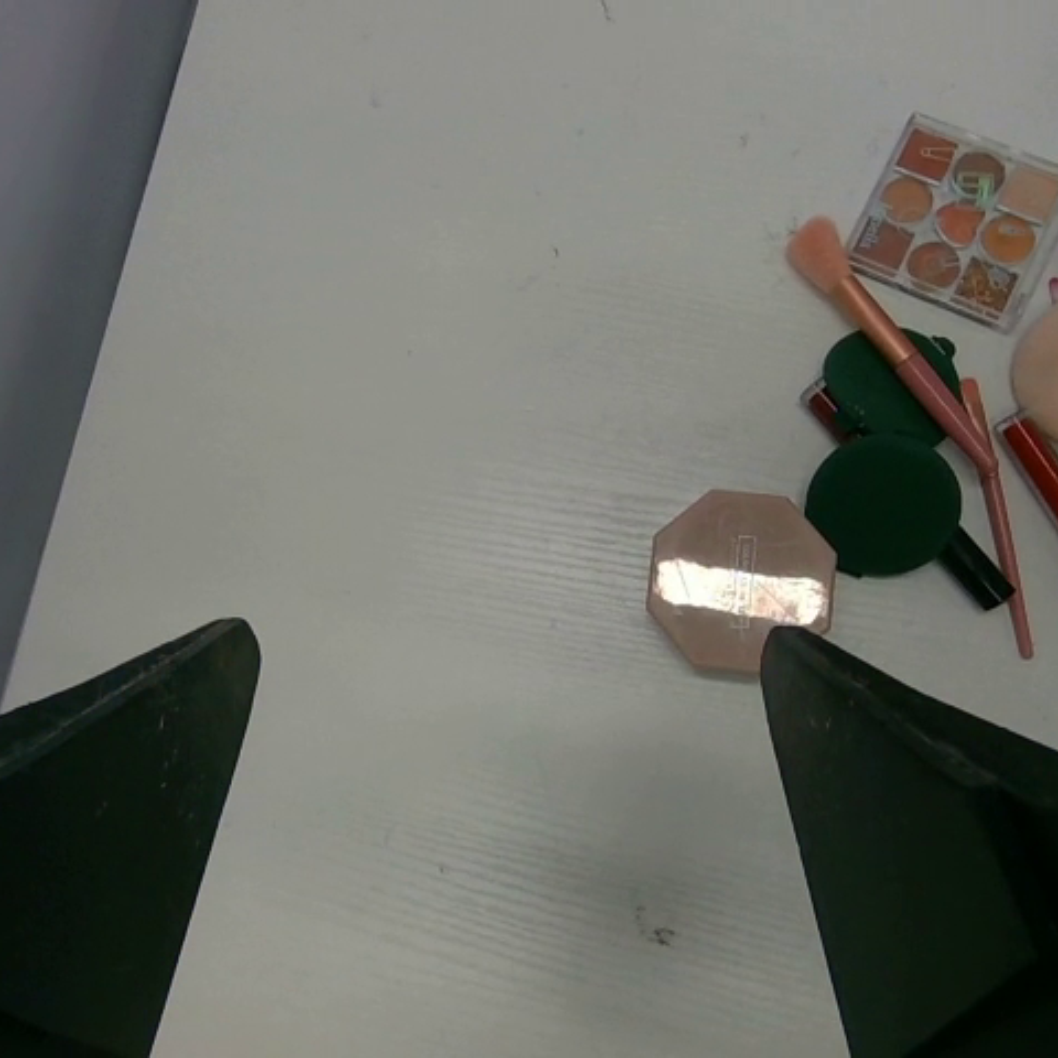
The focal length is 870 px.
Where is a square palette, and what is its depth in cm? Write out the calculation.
Position in the image: (968, 214)
Endpoints: (877, 184), (1048, 255)
Apparent size = √((1048 − 877)² + (255 − 184)²) = 185 px
Physical size ≈ 6.9 cm
Distance = focal length × physical size / apparent size = 870 × 6.9 / 185 = 32.4 cm
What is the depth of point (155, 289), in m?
0.381
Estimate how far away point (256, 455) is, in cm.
36.1
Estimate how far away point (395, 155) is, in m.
0.373
